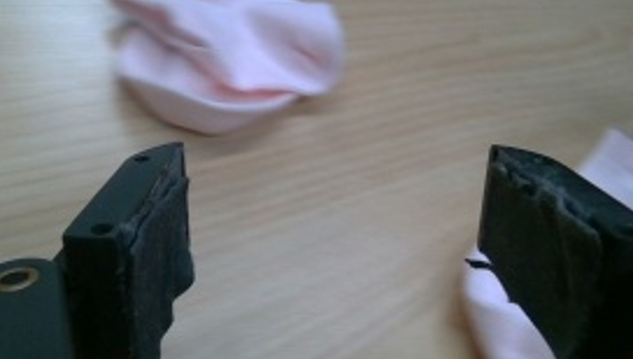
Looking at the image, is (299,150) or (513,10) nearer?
(299,150)

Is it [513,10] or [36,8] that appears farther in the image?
[513,10]

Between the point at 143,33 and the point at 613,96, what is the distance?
0.881 feet

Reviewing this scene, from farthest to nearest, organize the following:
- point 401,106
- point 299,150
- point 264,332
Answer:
point 401,106
point 299,150
point 264,332

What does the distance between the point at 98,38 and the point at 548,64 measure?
25.3 cm

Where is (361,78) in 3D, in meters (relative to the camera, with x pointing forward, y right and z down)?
(0.236, 0.021, -0.047)

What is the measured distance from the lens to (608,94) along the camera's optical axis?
0.308 m

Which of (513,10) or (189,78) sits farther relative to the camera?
(513,10)

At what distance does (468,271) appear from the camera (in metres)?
0.172

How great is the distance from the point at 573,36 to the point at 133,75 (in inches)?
11.99

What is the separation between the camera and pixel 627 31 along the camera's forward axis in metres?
0.393

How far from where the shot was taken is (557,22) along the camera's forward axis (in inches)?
14.20

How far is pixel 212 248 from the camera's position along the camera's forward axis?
150 mm

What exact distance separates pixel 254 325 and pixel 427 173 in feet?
0.327

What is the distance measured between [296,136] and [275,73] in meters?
0.027

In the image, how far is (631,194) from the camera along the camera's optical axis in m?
0.236

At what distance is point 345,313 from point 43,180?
3.87 inches

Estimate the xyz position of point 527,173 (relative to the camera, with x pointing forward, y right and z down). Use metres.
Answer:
(0.090, 0.037, -0.001)

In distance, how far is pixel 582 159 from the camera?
0.250m

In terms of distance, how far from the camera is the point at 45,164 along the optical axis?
0.491 feet

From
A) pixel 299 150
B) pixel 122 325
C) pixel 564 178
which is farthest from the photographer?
pixel 299 150

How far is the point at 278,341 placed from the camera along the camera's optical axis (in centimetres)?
13.8

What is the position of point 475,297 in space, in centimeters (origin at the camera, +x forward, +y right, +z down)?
(16.0, 4.9, 3.6)
